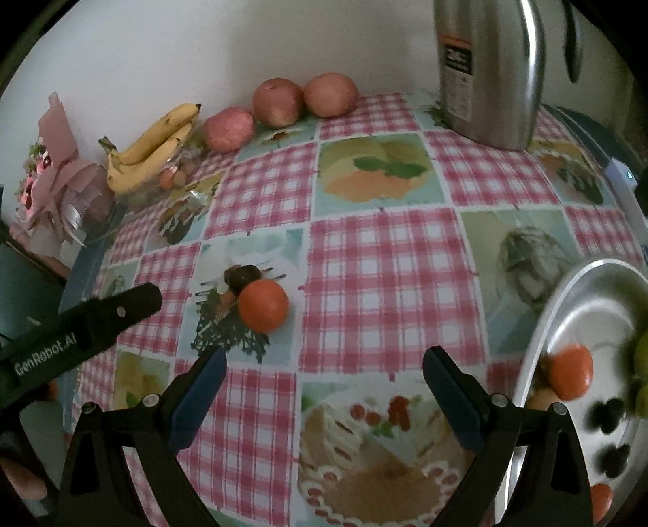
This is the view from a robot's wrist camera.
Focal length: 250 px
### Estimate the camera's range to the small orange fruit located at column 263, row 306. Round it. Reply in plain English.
The small orange fruit located at column 263, row 306 has a depth from the camera of 16cm.

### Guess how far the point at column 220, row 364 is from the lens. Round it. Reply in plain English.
The range from the camera to the point at column 220, row 364 is 10cm.

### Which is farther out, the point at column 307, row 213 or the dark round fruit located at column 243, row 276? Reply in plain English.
Of the point at column 307, row 213 and the dark round fruit located at column 243, row 276, the camera is farther from the point at column 307, row 213.

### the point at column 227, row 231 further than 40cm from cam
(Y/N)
N.

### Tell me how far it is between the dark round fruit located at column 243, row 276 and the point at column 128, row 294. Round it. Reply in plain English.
The direct distance between the dark round fruit located at column 243, row 276 and the point at column 128, row 294 works out to 9cm.

